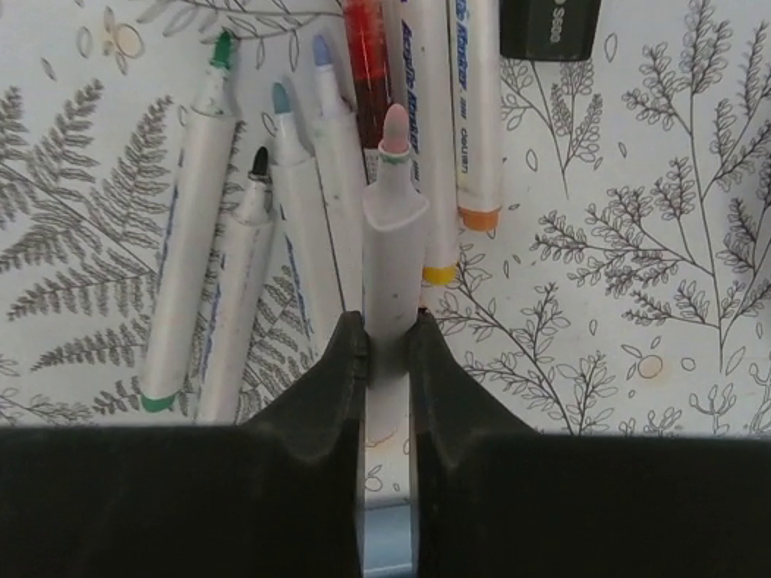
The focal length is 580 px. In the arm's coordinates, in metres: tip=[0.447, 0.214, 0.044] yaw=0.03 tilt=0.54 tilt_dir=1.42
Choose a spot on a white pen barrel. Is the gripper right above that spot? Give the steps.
White pen barrel: pixel (298, 185)
Where the gripper would land: (383, 281)
Error right in the picture ≈ -0.023 m
Error up in the picture ≈ 0.032 m
Picture right, in the arm's axes = (cos(yaw), sin(yaw)) = (cos(0.03), sin(0.03)) = (1.000, 0.030)
Picture up, in the arm's axes = (-sin(yaw), cos(yaw)) = (-0.030, 1.000)
Move = error right * picture right + error up * picture up = -0.023 * (1.000, 0.030) + 0.032 * (-0.030, 1.000) = (-0.024, 0.031) m
Target = tip + move = (0.447, 0.214) + (-0.024, 0.031) = (0.423, 0.245) m
Distance to move = sqrt((-0.024)^2 + 0.031^2) = 0.039 m
Lined up (within 0.02 m)? 0.039 >= 0.02, so no
